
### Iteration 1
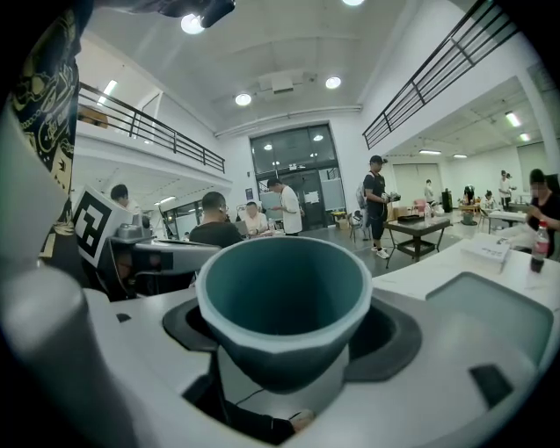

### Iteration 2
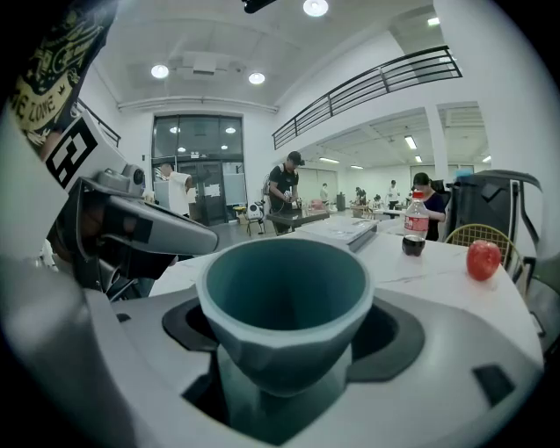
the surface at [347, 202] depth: 5.97 meters.
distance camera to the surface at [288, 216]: 1.51 meters.
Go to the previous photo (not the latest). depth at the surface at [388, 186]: 4.44 meters.
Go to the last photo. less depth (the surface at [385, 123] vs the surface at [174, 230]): The surface at [174, 230].
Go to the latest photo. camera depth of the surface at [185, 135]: 3.90 meters.
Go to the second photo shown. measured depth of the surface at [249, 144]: 4.91 meters.
